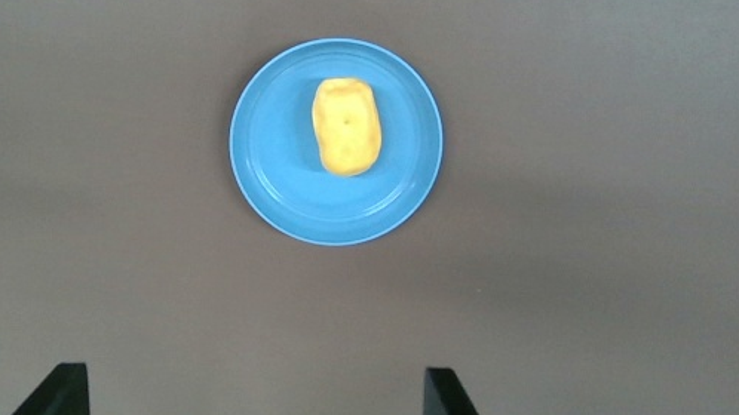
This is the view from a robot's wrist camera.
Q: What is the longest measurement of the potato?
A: 8.7 centimetres
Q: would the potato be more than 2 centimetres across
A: Yes
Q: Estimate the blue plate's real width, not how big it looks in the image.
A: 19.7 centimetres
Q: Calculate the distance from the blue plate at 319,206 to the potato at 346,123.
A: 10.5 centimetres
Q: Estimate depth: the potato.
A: 49.8 centimetres
